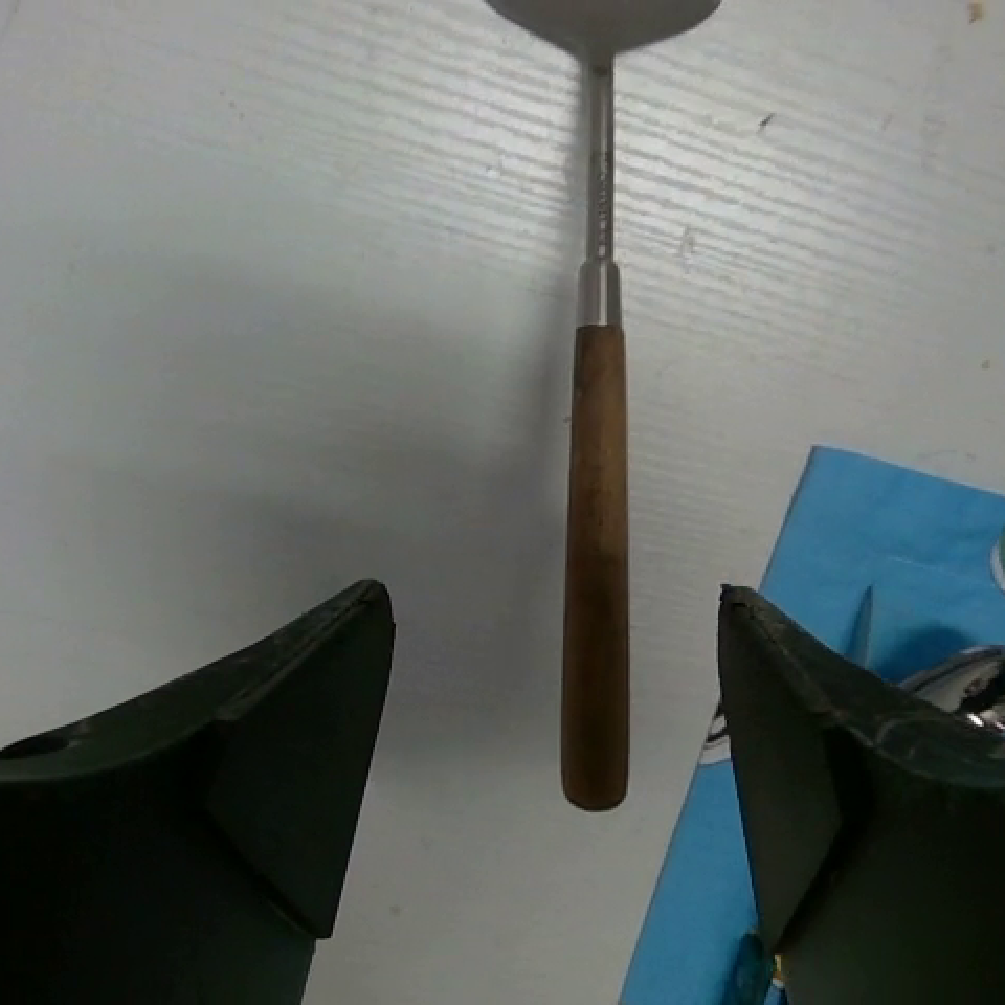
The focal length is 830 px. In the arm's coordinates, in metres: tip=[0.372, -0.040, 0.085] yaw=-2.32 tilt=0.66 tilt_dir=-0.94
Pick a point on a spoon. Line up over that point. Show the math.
Spoon: pixel (604, 560)
Spot straight below the gripper: (525, 512)
Error right in the image ≈ 0.013 m
Error up in the image ≈ 0.002 m
Image right, in the arm's axes = (cos(yaw), sin(yaw)) = (cos(-2.32), sin(-2.32)) = (-0.681, -0.732)
Image up, in the arm's axes = (-sin(yaw), cos(yaw)) = (0.732, -0.681)
Move = error right × image right + error up × image up = 0.013 × (-0.681, -0.732) + 0.002 × (0.732, -0.681) = (-0.007, -0.011) m
Goal = tip + move = (0.372, -0.040) + (-0.007, -0.011) = (0.365, -0.051) m
Distance to move = √((-0.007)² + (-0.011)²) = 0.013 m
Lined up before moving (within 0.02 m)? 0.013 < 0.02, so yes
